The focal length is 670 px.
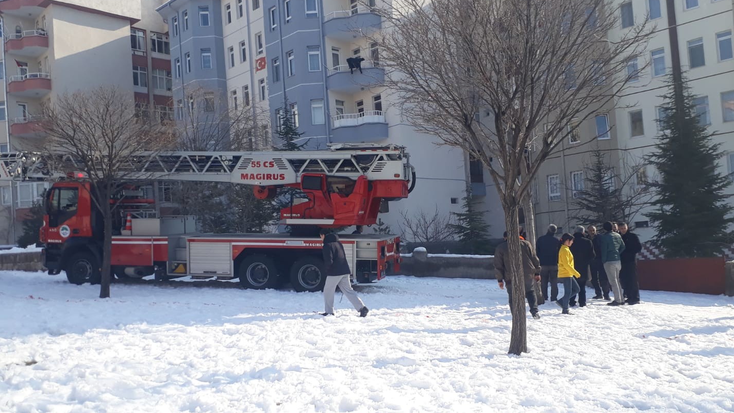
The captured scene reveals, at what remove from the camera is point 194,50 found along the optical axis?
4076 cm

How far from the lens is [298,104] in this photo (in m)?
34.6

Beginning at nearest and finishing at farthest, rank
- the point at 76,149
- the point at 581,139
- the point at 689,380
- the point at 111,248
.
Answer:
1. the point at 689,380
2. the point at 76,149
3. the point at 111,248
4. the point at 581,139

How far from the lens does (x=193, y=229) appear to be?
19.7m

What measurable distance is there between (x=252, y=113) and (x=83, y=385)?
24.2 meters

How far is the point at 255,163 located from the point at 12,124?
3232cm

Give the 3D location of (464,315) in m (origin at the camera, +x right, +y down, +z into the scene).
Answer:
(1.83, 2.05, 12.47)

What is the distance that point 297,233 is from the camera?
17.3m

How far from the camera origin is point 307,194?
17153mm

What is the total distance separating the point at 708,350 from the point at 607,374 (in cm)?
238

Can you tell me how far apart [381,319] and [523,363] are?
394 centimetres

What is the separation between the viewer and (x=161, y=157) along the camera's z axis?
17702 millimetres

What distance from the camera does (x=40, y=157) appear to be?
17.9m

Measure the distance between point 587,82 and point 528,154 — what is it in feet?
15.4

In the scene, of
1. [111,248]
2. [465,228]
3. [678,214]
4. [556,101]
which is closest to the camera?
[556,101]

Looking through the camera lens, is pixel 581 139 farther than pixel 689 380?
Yes

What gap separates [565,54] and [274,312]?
741 centimetres

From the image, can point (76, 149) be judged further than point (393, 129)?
No

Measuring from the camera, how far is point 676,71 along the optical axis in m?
29.5

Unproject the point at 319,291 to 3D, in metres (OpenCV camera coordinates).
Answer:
(-1.21, 2.15, 16.88)

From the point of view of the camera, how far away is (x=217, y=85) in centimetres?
3958

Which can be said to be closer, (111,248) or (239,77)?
(111,248)

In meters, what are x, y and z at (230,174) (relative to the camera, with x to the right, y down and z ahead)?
(-3.62, -0.86, 17.68)
